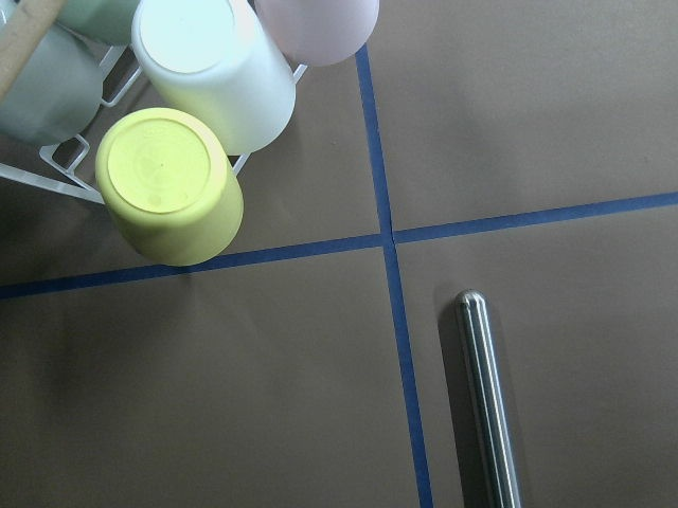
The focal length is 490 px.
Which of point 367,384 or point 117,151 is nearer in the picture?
point 117,151

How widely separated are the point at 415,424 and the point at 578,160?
23.6cm

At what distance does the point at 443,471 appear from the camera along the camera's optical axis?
1.206 feet

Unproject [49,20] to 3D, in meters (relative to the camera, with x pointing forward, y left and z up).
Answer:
(0.214, 0.127, 0.104)

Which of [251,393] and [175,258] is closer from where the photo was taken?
[175,258]

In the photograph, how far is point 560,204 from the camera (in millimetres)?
375

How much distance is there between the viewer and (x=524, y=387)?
0.37 m

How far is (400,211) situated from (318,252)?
7.0 cm

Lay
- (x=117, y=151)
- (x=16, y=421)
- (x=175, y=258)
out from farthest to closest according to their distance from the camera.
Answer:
(x=16, y=421) → (x=175, y=258) → (x=117, y=151)

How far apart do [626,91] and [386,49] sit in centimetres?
18.8

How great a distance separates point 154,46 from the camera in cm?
22.2

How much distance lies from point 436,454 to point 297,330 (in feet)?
0.46

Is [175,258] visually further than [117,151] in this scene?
Yes

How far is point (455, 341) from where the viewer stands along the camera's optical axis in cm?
37.1

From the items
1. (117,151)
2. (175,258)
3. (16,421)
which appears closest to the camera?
(117,151)

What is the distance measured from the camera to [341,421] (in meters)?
0.37

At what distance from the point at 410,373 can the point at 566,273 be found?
14.0 cm

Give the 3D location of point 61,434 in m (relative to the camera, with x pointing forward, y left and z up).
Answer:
(0.370, 0.209, -0.134)

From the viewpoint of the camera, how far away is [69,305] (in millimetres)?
374

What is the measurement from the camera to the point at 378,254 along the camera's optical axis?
37.4cm

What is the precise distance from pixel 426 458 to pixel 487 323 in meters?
0.11

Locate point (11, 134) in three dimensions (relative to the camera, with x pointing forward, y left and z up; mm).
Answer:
(291, 195, 73)

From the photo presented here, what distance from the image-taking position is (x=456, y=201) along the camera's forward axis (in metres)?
0.38
